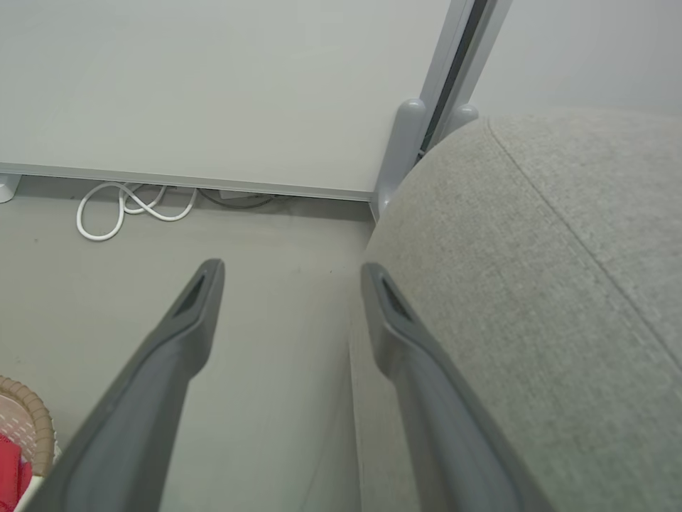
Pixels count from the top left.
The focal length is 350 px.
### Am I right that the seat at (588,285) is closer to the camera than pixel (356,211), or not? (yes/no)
Yes.

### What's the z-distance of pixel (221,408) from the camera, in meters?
0.38 meters.

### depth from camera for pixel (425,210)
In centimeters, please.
22 centimeters.

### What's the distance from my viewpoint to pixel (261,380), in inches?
16 inches.

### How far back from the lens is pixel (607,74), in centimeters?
50 centimeters.

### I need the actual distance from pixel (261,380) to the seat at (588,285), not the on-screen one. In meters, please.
0.37 meters.

